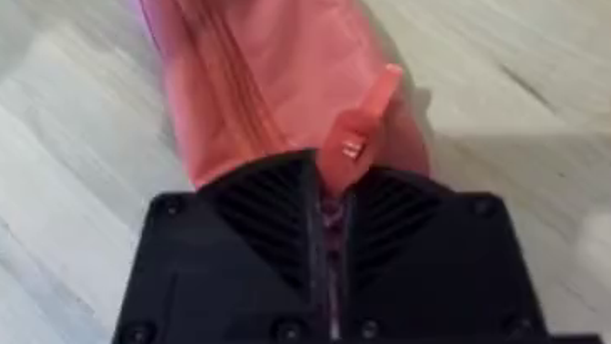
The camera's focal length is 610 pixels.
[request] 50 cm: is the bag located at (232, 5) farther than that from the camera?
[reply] Nope
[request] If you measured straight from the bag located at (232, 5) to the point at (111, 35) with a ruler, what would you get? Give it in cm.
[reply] ~12.3 cm
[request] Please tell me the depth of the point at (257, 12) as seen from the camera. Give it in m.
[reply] ~0.229 m
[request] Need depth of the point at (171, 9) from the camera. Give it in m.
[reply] ~0.238 m
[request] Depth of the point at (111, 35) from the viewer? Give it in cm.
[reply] ~32.6 cm
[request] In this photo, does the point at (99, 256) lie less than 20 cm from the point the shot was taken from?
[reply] Nope
